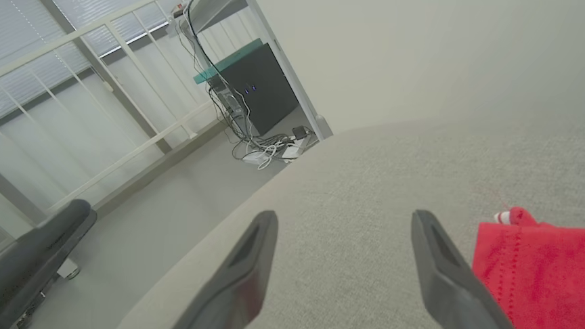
Seen from the camera, pixel (x=502, y=191) lies at a depth of 236 millimeters.
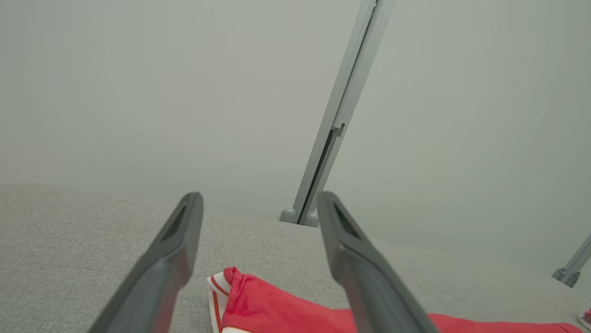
Seen from the camera, the garment @ (x=301, y=325) lies at a depth of 226 millimeters.
